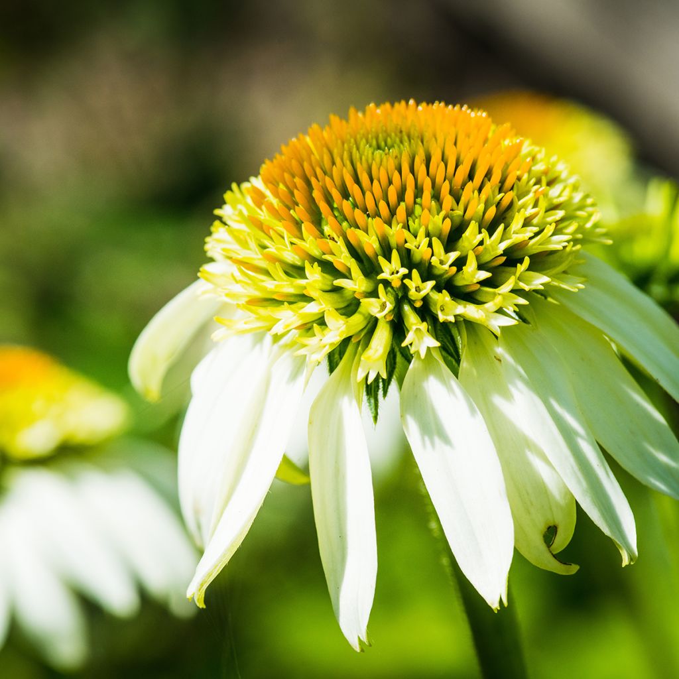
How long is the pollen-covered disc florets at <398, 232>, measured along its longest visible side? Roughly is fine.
Somewhere around 4 centimeters.
